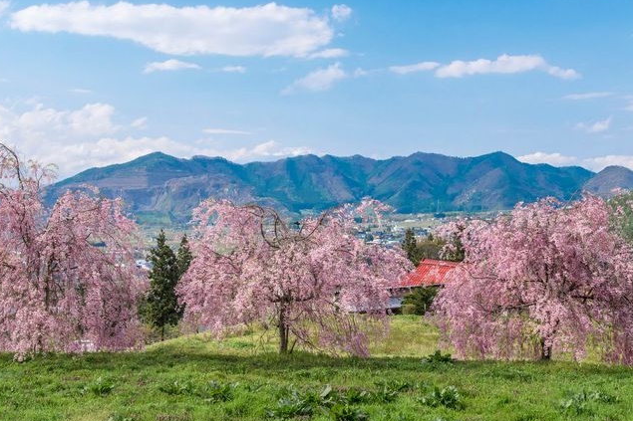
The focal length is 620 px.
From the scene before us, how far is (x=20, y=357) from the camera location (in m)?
21.4

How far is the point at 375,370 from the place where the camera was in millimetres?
19517

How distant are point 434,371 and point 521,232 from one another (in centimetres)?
739

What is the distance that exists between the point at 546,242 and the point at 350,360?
881cm

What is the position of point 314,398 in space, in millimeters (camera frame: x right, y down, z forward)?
(-44, 4169, 13802)

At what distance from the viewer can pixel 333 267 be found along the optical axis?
23496 mm

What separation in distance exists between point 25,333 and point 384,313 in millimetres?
13363

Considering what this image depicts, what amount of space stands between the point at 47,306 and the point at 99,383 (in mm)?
8427

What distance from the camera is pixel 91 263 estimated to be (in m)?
23.7

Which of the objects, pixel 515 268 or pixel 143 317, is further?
pixel 143 317

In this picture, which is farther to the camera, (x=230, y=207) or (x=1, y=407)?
(x=230, y=207)

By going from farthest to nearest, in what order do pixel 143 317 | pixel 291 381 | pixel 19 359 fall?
1. pixel 143 317
2. pixel 19 359
3. pixel 291 381

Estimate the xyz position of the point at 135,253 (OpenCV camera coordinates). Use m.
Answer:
(-7.71, 1.82, 26.41)

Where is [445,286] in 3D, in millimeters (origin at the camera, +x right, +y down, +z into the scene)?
(5725, 3375, 27757)

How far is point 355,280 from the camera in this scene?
2383 centimetres

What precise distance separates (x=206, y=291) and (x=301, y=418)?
12.8m

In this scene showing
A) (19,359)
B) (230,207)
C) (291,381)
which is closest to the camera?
(291,381)

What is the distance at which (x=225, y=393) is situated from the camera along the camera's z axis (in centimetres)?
1477

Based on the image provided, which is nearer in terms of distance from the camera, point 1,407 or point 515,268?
point 1,407

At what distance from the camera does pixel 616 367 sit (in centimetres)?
2151

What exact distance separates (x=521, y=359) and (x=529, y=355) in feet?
5.02

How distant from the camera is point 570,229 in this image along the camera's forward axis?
931 inches

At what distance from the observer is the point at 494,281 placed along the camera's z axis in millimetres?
25275
